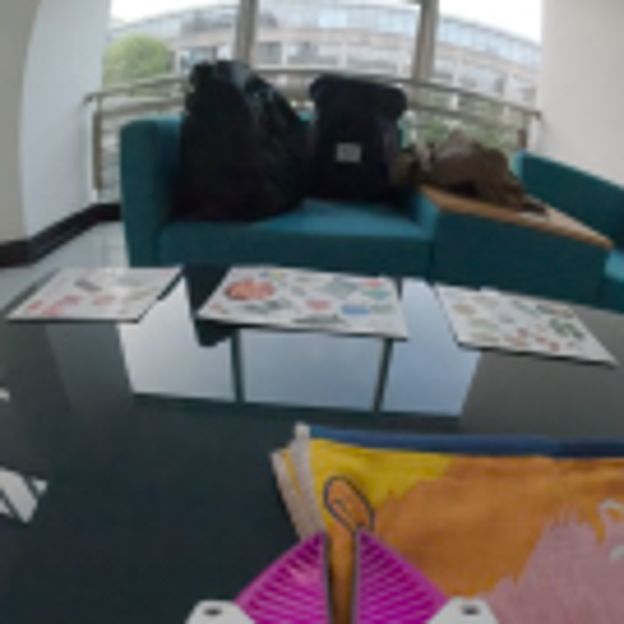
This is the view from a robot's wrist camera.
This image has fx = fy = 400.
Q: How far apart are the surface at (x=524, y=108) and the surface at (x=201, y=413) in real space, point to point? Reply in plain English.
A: It comes to 3034 mm.
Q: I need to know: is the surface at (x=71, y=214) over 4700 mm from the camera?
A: no
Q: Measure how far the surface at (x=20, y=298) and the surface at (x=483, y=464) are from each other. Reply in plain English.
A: Roughly 587 mm in a straight line.
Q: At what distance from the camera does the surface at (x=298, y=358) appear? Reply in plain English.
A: Approximately 348 mm.
